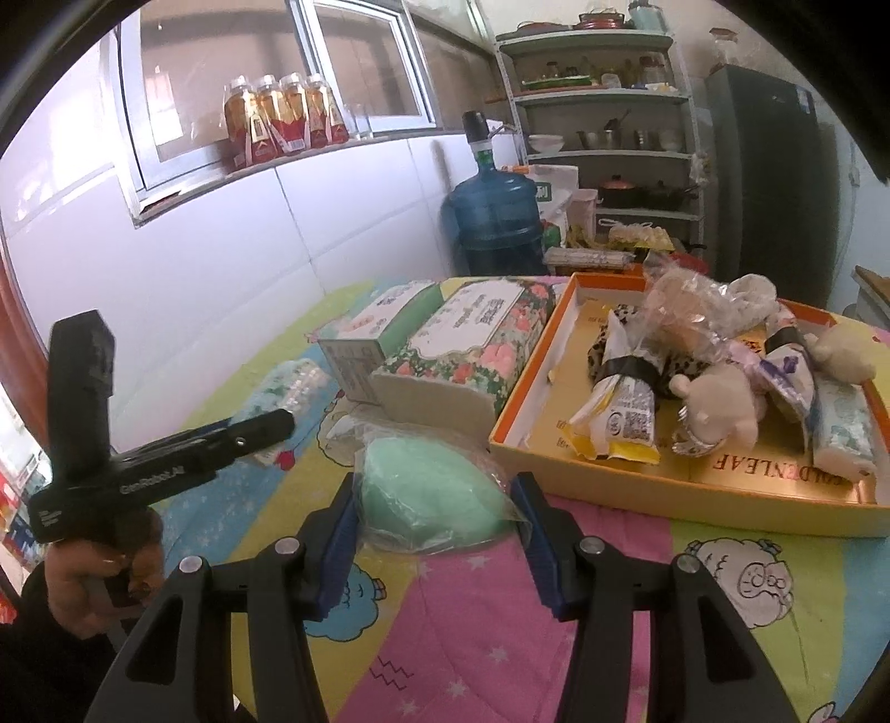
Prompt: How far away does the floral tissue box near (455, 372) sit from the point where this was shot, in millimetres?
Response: About 186mm

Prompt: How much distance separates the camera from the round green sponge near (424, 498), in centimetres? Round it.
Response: About 10cm

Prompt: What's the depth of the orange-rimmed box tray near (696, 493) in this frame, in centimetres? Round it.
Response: About 12cm

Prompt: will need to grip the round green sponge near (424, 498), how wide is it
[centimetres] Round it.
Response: About 5cm

